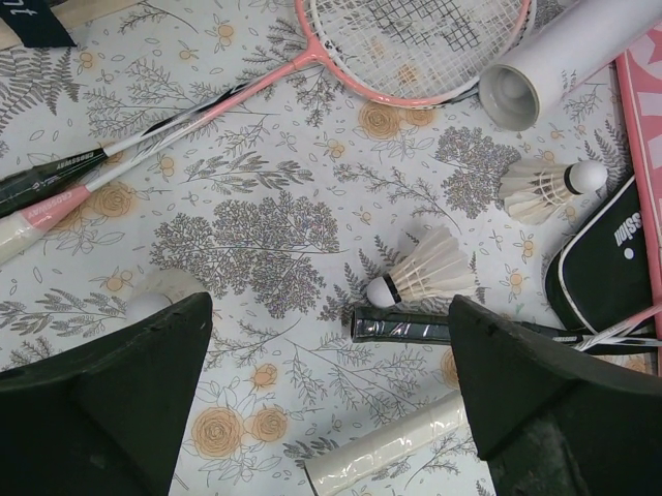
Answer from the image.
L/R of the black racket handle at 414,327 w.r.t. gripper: right
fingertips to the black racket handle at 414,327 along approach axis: 8 cm
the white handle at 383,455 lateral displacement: 4 cm to the right
